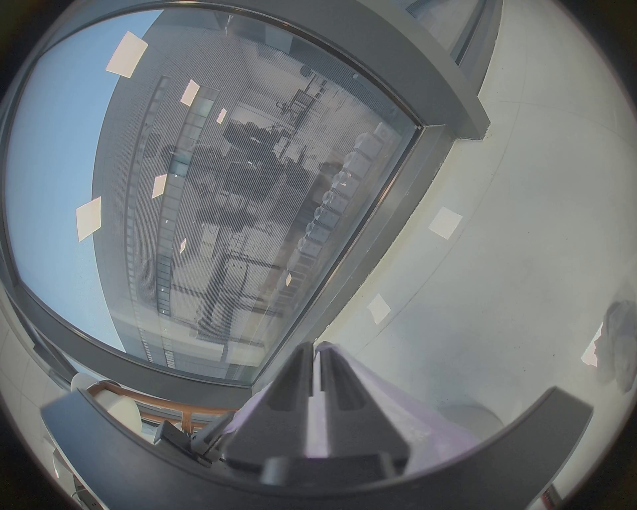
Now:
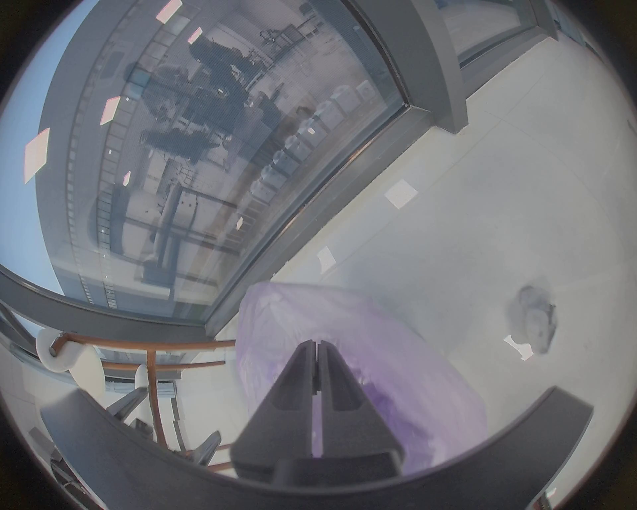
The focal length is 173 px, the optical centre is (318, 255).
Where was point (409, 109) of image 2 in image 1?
[424, 131]
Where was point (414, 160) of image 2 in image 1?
[447, 185]
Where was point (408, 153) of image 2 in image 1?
[437, 179]
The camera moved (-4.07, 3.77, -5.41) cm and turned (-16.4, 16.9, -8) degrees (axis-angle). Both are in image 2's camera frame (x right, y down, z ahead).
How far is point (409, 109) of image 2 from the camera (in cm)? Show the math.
Same point in image 1: (424, 131)
Lens distortion: too large to triangulate
Depth ≈ 36.1 cm
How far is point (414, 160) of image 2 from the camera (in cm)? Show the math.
Same point in image 1: (447, 185)
Lens distortion: too large to triangulate
Depth ≈ 40.1 cm
